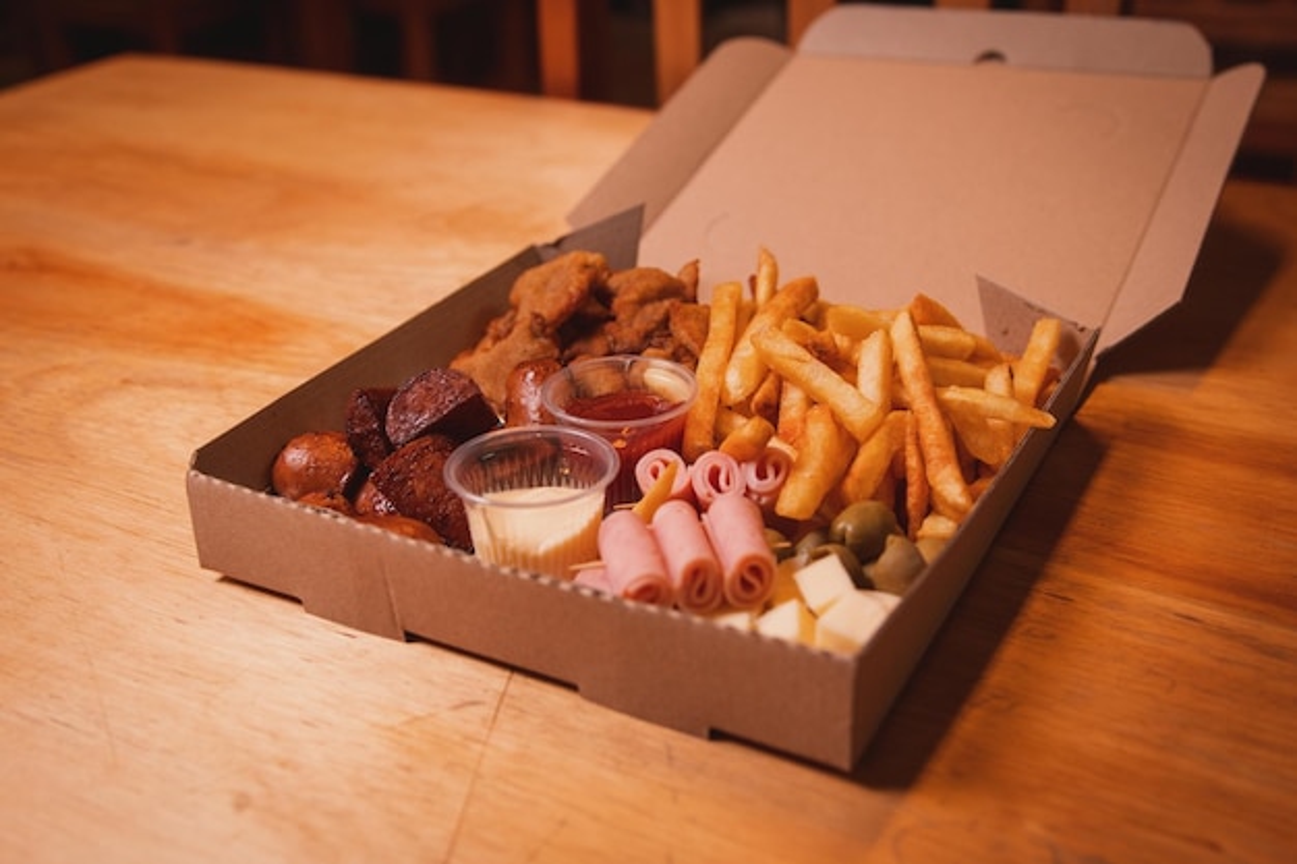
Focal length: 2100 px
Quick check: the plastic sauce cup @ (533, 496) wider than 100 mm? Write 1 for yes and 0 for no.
0
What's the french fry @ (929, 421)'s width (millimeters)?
10 mm.
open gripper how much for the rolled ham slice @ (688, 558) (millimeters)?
17 mm.
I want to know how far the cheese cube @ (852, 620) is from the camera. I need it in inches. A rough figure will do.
28 in.
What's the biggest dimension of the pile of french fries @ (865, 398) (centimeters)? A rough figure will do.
14 cm.
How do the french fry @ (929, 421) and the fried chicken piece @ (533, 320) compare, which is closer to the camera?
The french fry.
